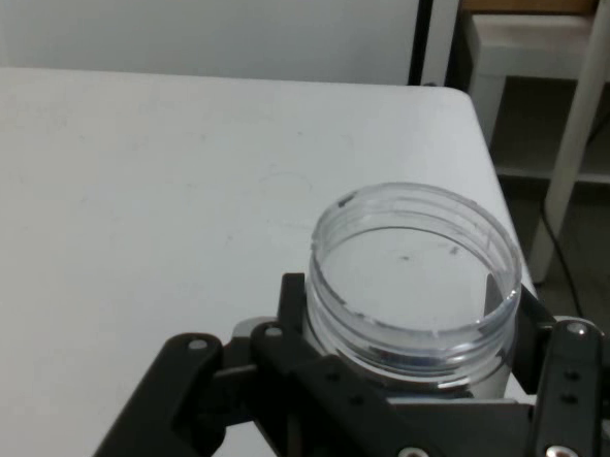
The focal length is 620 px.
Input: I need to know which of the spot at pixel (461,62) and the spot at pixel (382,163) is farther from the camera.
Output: the spot at pixel (461,62)
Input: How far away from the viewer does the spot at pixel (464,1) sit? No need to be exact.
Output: ~119 cm
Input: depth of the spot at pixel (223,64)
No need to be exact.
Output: ~113 cm
